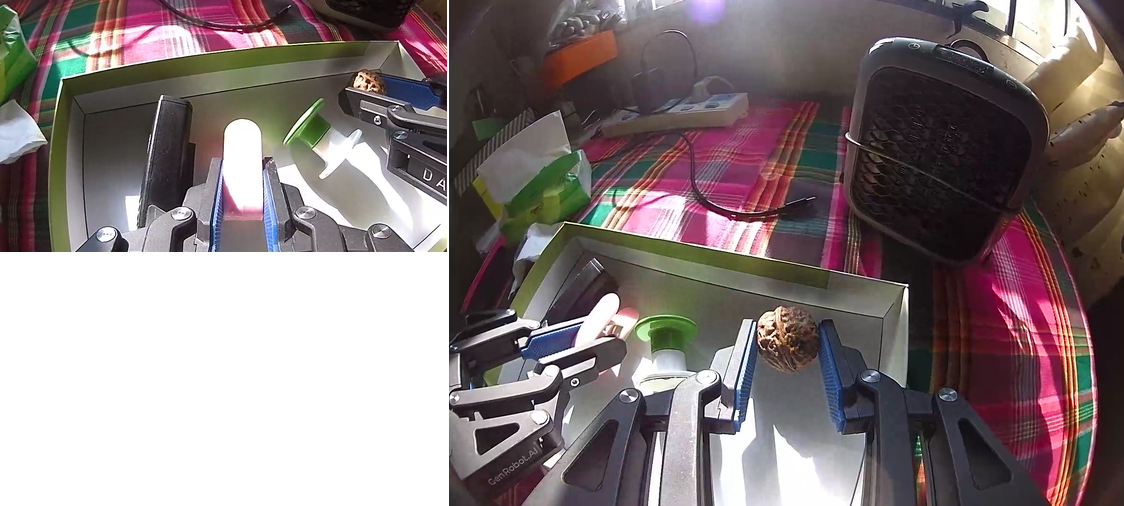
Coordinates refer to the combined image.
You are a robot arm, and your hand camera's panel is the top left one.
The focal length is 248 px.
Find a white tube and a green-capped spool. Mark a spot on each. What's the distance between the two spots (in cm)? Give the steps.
White tube: pixel (242, 162), depth ≈ 10.8 cm
Green-capped spool: pixel (316, 140), depth ≈ 12.2 cm
Offset across the image ≈ 3.8 cm
Depth offset = 12.2 − 10.8 = 1.4 cm
Total distance = √(offset across the image² + depth offset²) = √(3.8² + 1.4²) = 4.0 cm
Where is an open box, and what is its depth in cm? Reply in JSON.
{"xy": [58, 125], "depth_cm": 9.6}
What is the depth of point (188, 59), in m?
0.13
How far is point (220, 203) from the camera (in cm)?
8.7
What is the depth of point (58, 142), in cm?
9.3
